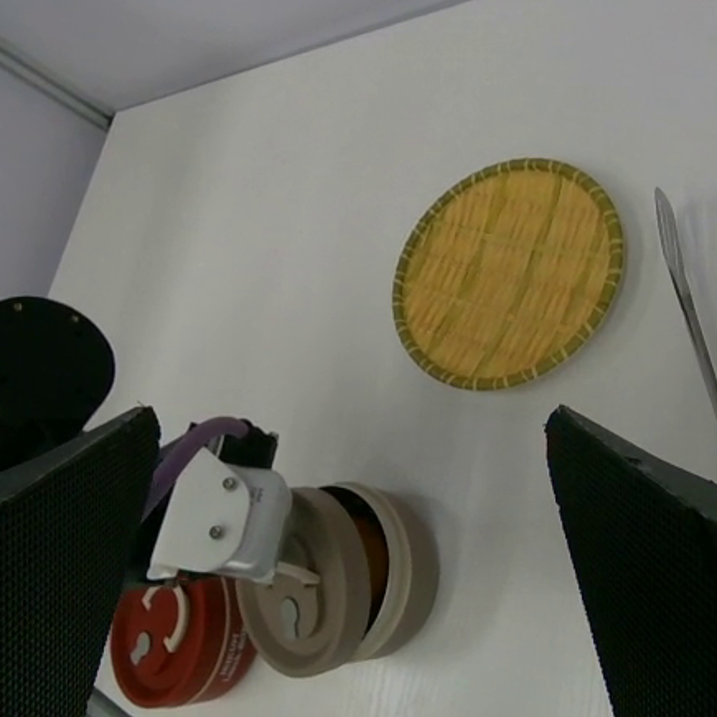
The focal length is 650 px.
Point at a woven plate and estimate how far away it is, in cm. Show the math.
Pixel: (508, 269)
Endpoints: (418, 364), (598, 184)
Apparent span = sqrt((598 - 418)^2 + (364 - 184)^2) = 255 px
Actual span: about 17.6 cm
Distance = focal length * actual span / apparent span = 650 * 17.6 / 255 = 44.9 cm
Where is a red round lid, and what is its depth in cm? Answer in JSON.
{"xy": [178, 645], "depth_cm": 47.5}
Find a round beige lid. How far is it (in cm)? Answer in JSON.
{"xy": [307, 623], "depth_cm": 39.5}
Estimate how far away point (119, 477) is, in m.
0.125
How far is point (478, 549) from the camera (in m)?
0.423
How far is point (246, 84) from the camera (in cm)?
80.0
